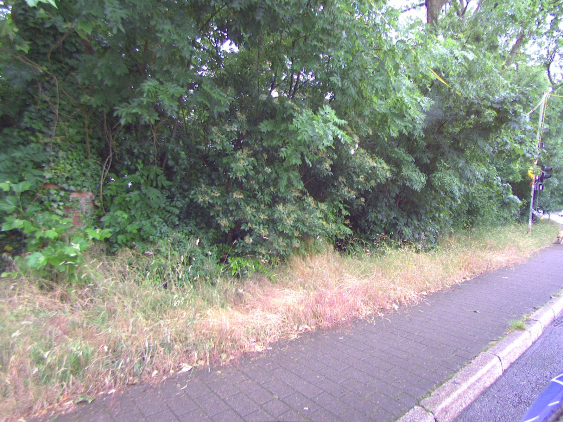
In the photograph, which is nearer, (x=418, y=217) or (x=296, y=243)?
(x=296, y=243)

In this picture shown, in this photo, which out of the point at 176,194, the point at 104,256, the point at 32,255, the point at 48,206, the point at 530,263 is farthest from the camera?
the point at 530,263

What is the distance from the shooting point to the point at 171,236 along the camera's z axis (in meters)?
4.38

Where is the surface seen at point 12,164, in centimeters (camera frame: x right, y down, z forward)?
(-265, -44, 345)

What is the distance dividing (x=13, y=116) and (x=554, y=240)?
1772 centimetres

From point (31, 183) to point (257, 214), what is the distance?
2.47 metres

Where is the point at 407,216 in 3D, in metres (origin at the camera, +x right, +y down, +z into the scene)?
(3.16, 0.14, 8.70)

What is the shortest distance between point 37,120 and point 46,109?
17 cm

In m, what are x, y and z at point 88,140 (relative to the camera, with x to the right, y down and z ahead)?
(-2.26, -0.80, 4.08)

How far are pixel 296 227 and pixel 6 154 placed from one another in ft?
11.8

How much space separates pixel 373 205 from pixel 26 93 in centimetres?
623

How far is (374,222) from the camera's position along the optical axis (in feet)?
27.9

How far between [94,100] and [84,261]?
64.1 inches

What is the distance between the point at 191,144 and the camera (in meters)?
4.70

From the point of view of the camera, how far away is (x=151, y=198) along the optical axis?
485cm

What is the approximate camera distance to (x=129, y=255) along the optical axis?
435 centimetres

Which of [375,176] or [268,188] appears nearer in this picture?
[268,188]

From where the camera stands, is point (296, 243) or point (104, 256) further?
point (296, 243)

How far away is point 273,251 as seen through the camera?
5218mm

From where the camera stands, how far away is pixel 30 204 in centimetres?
378

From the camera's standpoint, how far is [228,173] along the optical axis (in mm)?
4104

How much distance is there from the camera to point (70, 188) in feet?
12.9

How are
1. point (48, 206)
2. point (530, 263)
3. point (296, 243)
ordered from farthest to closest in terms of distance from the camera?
1. point (530, 263)
2. point (296, 243)
3. point (48, 206)
